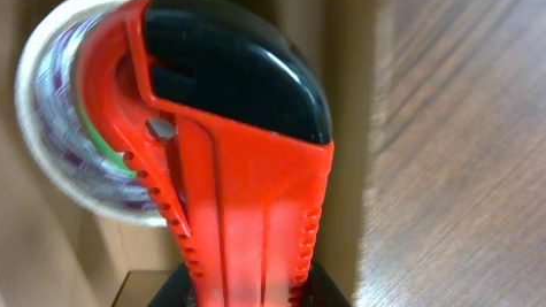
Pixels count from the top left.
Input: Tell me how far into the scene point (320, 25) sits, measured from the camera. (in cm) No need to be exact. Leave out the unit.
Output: 19
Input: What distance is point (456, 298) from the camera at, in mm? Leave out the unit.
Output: 269
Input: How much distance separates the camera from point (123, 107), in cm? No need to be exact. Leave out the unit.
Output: 6
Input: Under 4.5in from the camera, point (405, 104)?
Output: no
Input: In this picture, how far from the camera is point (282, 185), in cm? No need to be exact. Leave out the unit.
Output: 6
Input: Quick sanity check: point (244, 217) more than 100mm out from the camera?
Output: no
